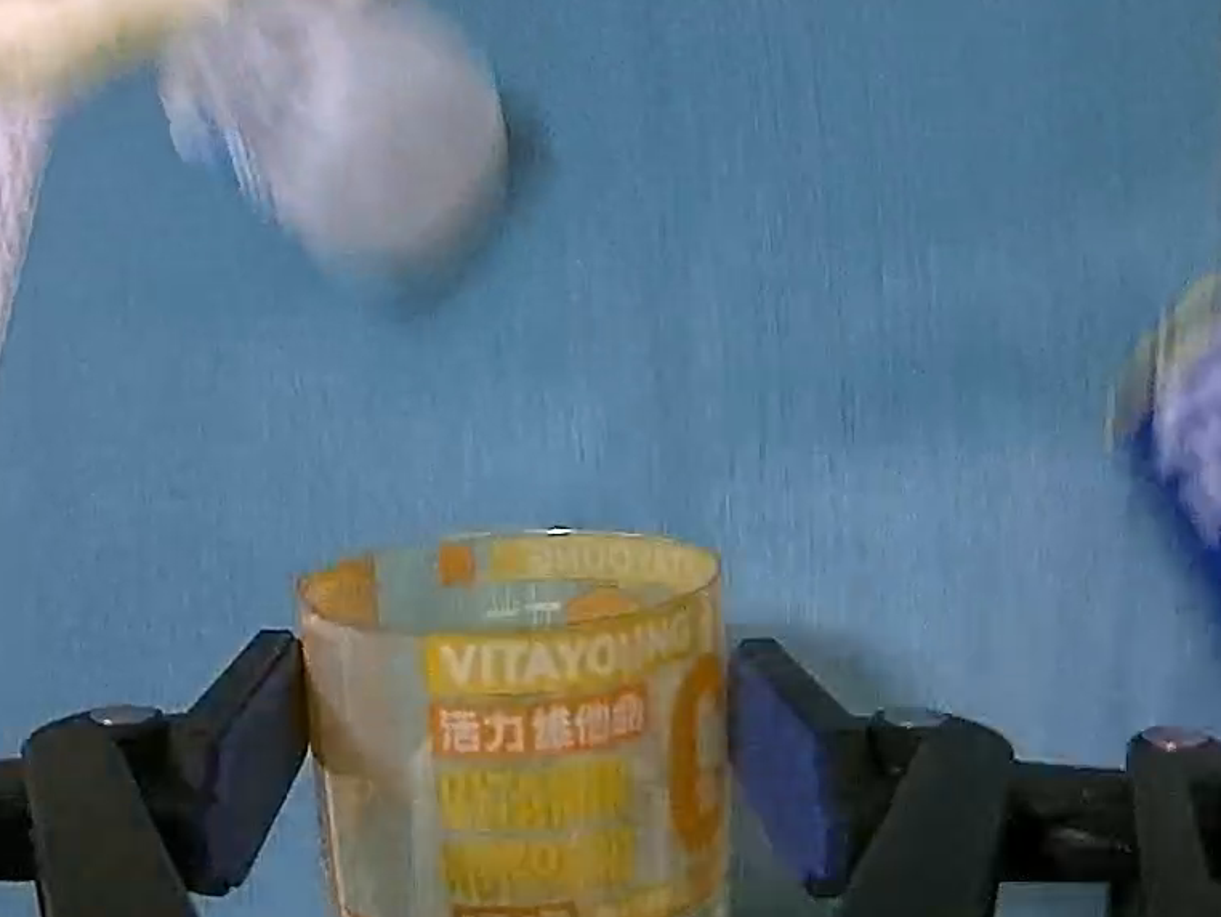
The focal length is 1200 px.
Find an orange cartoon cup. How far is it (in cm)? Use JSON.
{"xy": [521, 755], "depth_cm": 11.3}
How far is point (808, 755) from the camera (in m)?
0.102
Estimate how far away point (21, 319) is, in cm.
36.8
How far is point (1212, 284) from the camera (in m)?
0.215
